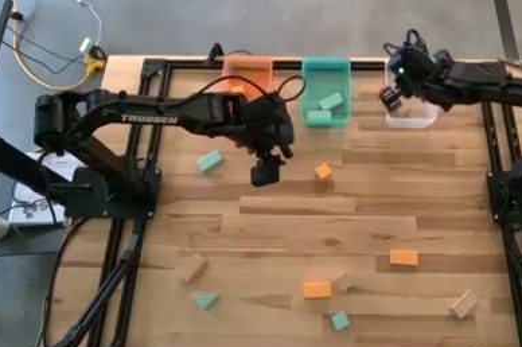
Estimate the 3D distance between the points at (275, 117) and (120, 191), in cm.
38.6
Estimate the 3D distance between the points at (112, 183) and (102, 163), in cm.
8.7
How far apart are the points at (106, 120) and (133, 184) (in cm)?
26.7
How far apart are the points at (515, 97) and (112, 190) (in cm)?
80.7
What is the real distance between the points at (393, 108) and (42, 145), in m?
0.68
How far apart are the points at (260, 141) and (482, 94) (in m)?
0.44
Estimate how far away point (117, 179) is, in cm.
88.4
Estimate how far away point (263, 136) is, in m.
0.87
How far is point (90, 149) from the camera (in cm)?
76.5
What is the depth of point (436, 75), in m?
0.83
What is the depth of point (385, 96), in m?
0.96
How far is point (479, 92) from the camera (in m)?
0.77
